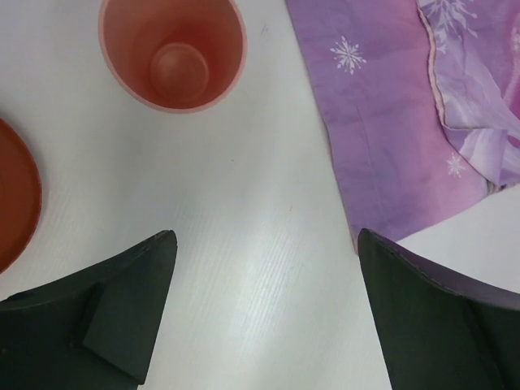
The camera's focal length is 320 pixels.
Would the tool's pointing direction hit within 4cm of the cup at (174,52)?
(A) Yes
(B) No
B
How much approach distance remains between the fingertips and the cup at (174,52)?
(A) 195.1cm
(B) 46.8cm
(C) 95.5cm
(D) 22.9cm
D
